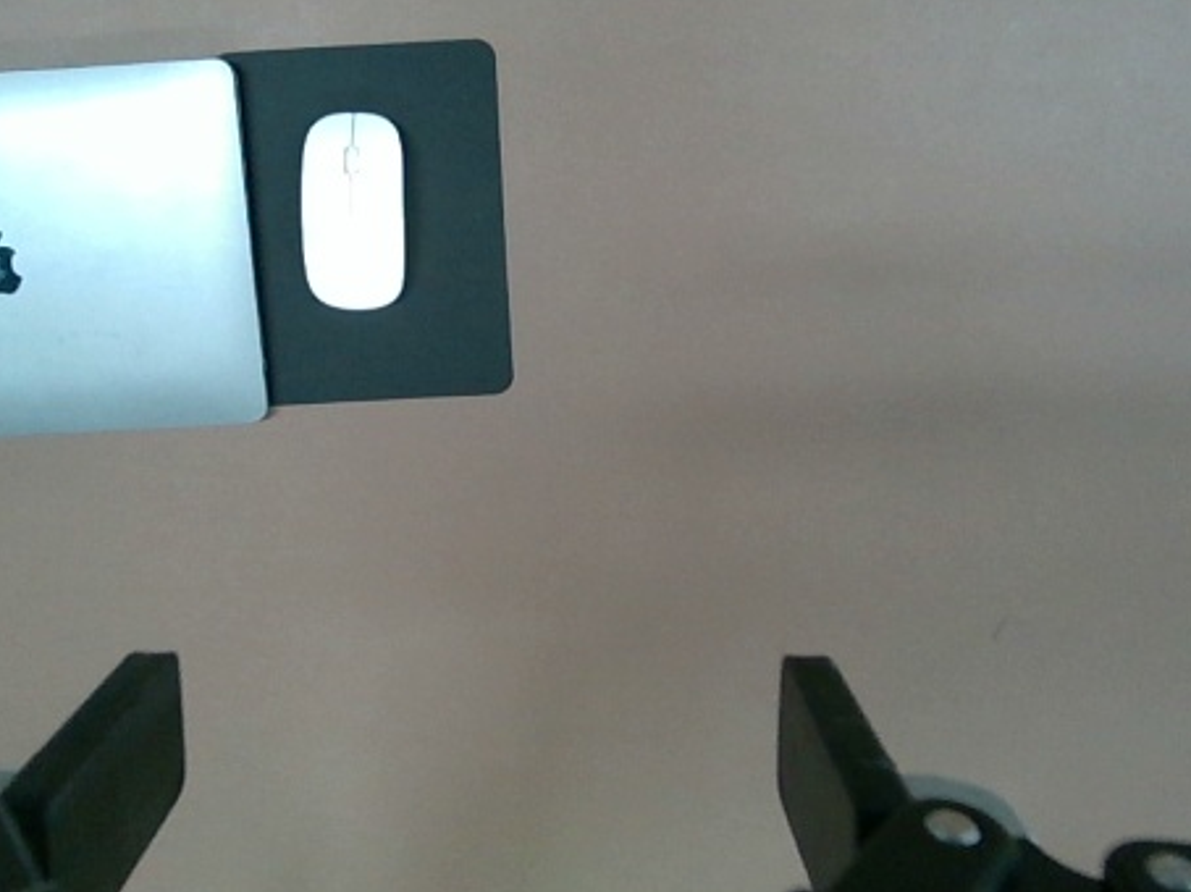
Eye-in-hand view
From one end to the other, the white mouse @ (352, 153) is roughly 0.113 meters.
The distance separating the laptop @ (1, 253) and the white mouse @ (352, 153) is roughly 0.214 meters.
